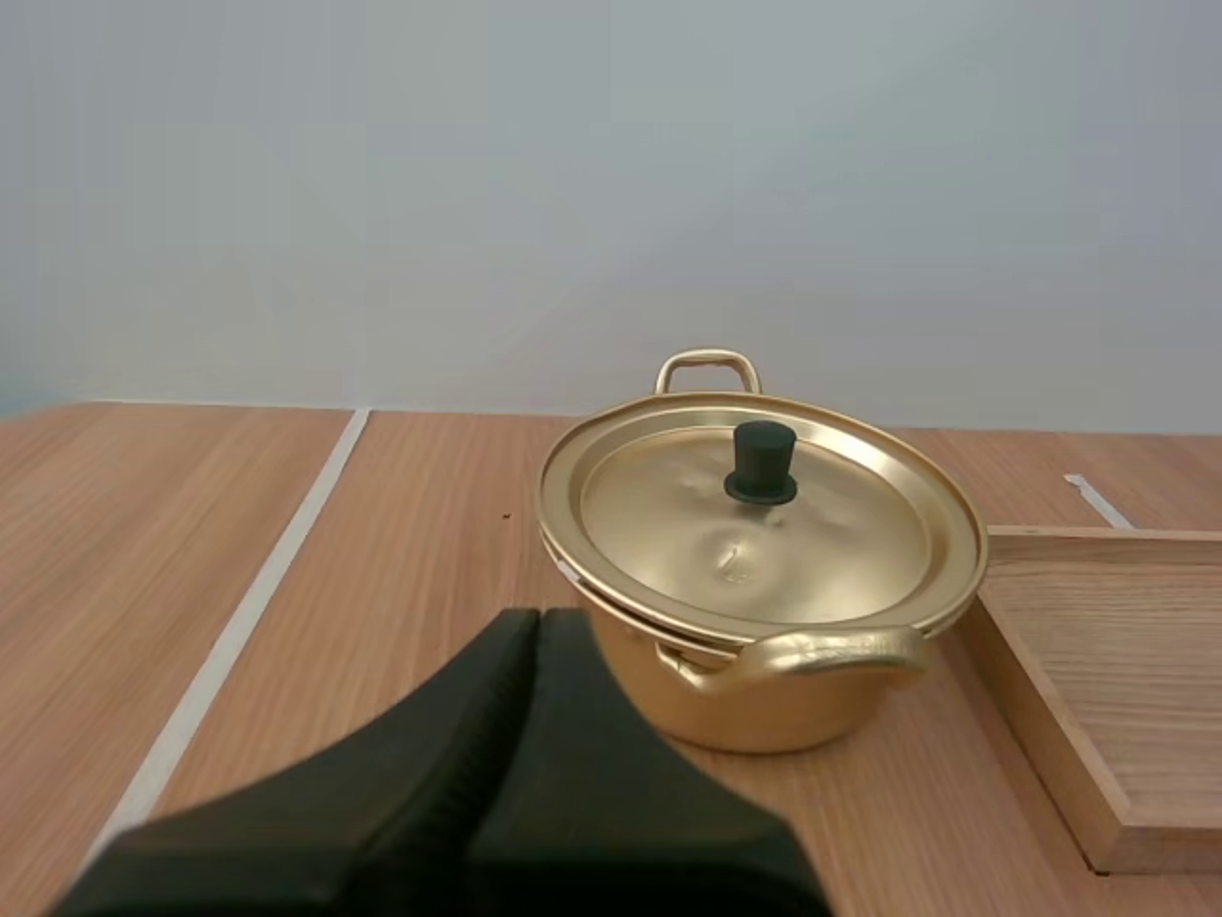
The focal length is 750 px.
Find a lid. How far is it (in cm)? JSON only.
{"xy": [736, 516], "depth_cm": 27.3}
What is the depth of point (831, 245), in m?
0.440
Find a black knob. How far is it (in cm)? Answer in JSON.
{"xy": [760, 478], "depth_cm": 27.9}
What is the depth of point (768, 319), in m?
0.463
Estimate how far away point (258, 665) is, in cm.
29.7
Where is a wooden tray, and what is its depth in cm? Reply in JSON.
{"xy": [1093, 631], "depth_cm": 32.4}
